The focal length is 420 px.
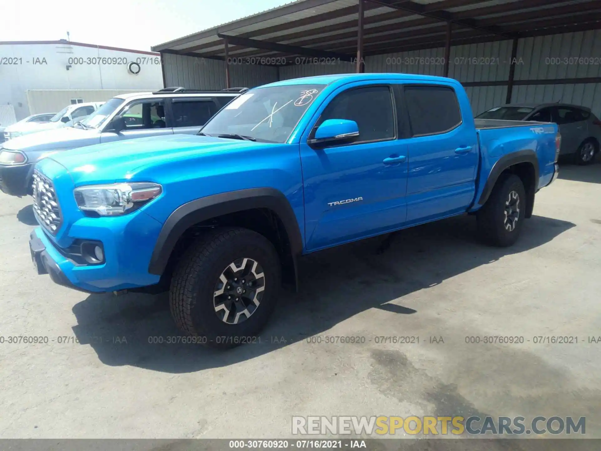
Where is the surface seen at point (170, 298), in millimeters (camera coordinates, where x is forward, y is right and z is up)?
(2908, -908, -514)

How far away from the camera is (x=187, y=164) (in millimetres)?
2756

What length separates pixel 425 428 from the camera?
2.34m

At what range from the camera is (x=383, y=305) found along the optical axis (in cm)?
375

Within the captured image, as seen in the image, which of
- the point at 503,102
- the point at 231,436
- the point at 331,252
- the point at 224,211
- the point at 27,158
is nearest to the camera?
the point at 231,436

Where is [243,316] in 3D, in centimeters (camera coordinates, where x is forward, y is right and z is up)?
(308, -43, -67)

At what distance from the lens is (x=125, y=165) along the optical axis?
8.87 ft

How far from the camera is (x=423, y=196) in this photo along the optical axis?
4.07 meters

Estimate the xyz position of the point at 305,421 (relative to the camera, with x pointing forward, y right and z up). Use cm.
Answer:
(240, 3, -113)

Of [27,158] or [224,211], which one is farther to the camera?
[27,158]

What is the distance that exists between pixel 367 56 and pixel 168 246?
64.7 feet

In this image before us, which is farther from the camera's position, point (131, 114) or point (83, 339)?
point (131, 114)

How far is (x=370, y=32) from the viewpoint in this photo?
1381 centimetres

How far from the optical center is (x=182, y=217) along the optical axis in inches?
104

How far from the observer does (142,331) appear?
3361 mm

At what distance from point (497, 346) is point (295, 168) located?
6.63 ft

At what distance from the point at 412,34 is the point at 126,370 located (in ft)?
46.5

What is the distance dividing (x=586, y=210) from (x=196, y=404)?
7102 millimetres

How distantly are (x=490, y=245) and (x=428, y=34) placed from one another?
36.2 ft

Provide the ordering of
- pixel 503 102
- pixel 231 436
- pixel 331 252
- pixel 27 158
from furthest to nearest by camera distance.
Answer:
pixel 503 102
pixel 27 158
pixel 331 252
pixel 231 436

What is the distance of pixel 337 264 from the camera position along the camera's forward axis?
4.77 metres

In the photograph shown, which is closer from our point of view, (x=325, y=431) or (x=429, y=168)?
(x=325, y=431)

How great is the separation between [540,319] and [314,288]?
1.99 meters
